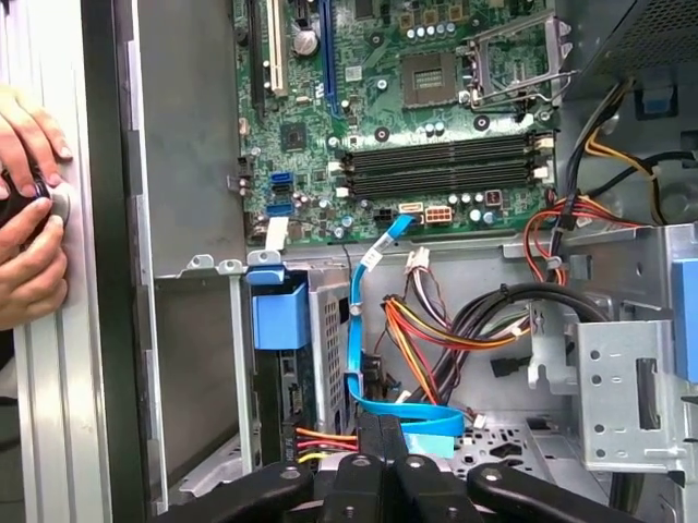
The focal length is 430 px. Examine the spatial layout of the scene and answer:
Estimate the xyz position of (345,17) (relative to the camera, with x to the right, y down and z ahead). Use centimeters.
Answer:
(-0.3, -19.7, 33.8)

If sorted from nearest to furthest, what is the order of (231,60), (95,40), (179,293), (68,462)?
1. (95,40)
2. (179,293)
3. (231,60)
4. (68,462)

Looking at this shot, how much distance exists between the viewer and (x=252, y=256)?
0.676 ft

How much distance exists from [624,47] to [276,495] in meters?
0.281

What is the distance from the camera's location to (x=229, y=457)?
0.256 meters

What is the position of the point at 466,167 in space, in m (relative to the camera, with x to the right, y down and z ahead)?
(0.086, -0.073, 0.314)

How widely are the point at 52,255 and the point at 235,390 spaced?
22.8 centimetres

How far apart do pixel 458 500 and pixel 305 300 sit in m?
0.131

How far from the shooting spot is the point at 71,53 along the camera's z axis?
414mm

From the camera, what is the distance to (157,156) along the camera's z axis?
0.856ft

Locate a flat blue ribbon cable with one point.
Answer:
(420, 420)

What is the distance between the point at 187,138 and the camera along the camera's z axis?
292 millimetres

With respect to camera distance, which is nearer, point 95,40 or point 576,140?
point 95,40

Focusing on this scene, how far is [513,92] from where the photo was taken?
0.306m

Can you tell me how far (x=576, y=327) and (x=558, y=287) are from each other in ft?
0.263

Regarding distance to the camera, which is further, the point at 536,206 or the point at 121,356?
the point at 536,206

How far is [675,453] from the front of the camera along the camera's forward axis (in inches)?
6.54

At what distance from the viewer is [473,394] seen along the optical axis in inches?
13.24
